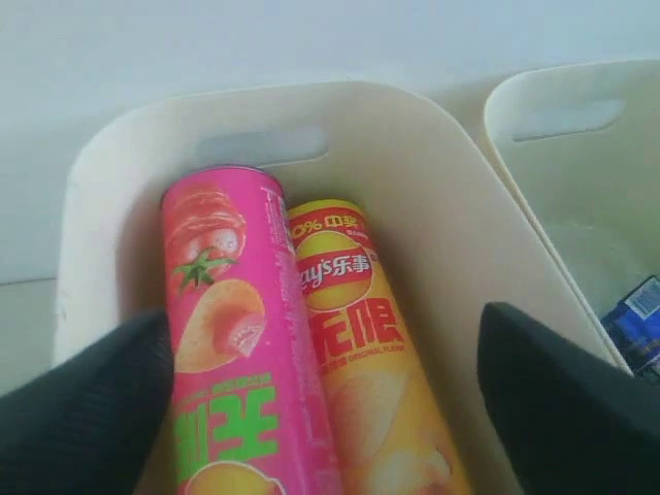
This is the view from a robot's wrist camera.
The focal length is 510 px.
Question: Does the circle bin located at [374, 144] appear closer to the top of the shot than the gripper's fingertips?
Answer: Yes.

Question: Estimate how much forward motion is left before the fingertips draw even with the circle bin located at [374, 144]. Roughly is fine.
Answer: 17 centimetres.

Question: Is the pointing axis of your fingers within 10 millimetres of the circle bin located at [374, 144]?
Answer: No.

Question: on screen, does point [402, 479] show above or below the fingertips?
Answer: Below.

